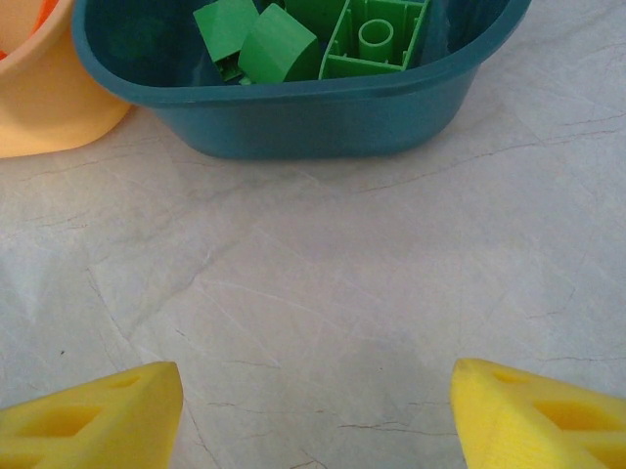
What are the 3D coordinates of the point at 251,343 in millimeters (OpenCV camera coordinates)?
(-24, 45, 161)

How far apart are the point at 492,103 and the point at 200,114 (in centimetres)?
13.2

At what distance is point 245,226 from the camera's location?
17.9 cm

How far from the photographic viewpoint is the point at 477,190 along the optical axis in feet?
0.543

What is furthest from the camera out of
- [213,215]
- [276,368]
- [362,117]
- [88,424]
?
[213,215]

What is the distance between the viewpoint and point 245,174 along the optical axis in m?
0.187

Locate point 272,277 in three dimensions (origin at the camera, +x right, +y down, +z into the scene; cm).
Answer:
(-1.6, 1.8, 16.9)

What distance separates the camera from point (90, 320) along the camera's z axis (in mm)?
177

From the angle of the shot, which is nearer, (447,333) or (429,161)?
(447,333)

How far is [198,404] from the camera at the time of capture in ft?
0.515

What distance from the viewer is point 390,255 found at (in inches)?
6.41

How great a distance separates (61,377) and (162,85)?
0.471 feet

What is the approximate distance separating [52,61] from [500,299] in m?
0.202

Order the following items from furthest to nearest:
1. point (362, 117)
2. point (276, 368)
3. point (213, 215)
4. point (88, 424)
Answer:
point (213, 215), point (276, 368), point (362, 117), point (88, 424)

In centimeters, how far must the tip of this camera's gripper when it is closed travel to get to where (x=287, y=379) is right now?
6.6

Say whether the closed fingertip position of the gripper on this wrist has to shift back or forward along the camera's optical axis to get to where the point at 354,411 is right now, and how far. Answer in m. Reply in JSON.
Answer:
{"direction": "forward", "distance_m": 0.054}

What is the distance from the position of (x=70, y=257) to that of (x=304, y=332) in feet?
0.405

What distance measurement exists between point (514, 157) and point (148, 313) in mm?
177

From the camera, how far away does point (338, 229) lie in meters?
0.170

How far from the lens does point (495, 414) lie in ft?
0.238

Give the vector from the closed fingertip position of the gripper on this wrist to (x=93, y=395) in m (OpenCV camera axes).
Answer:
(-0.043, -0.005, -0.020)

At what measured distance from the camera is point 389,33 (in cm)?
14.7

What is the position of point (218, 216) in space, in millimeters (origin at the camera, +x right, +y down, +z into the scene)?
(-43, -9, 182)

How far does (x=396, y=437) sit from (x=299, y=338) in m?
0.051

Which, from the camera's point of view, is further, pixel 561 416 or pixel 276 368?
pixel 276 368

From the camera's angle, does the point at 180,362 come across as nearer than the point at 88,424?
No

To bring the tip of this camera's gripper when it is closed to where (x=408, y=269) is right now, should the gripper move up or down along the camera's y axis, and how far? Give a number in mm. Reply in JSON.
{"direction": "up", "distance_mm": 21}
